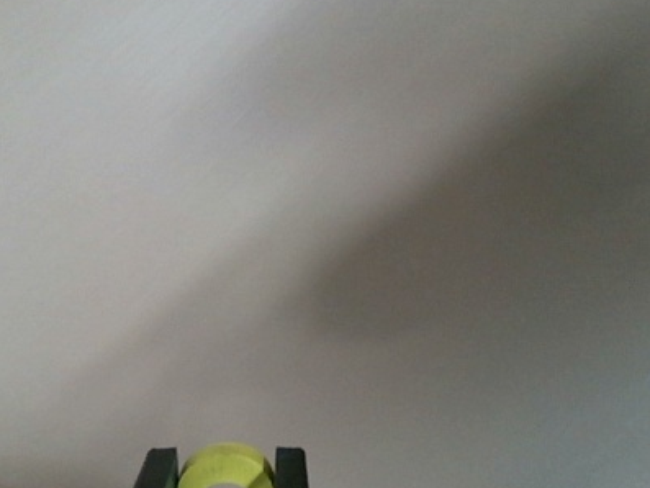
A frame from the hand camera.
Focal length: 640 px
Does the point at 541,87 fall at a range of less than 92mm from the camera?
no
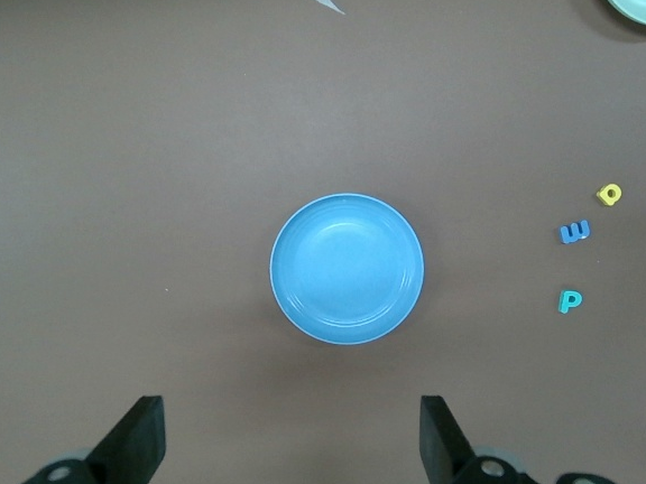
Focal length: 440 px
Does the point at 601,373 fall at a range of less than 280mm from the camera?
no
